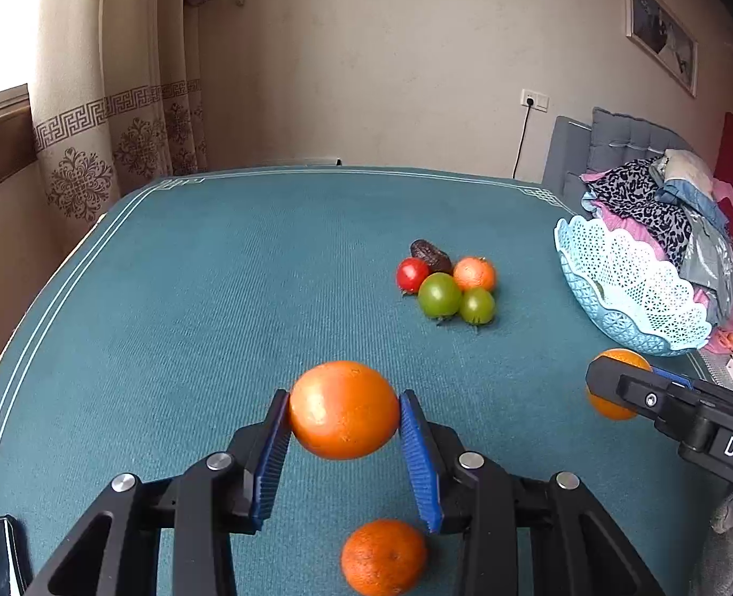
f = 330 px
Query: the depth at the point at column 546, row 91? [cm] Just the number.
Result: 126.9
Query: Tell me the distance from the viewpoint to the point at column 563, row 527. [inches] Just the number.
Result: 2.0
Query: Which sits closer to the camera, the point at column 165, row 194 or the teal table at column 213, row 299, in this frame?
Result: teal table at column 213, row 299
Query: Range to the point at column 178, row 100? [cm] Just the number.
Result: 76.5
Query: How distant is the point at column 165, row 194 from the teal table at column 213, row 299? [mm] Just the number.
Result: 273
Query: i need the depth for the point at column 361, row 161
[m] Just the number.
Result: 1.424
